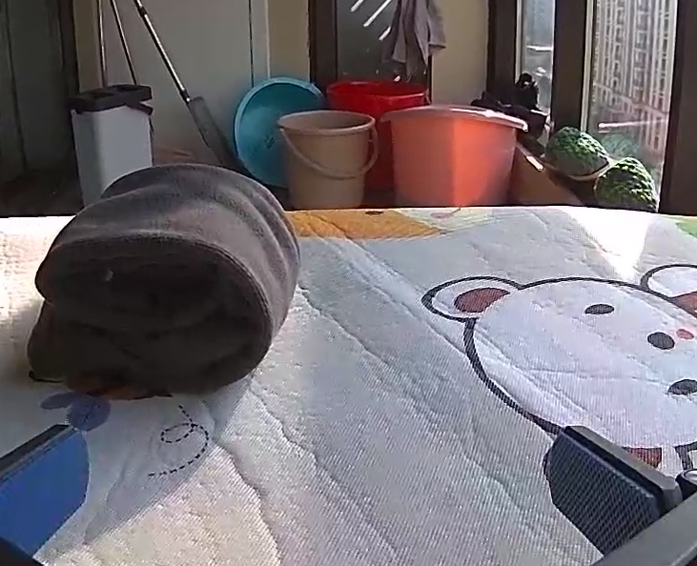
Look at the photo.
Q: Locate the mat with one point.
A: (596, 340)
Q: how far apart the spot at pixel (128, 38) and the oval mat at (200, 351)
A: Can't see any oval mat
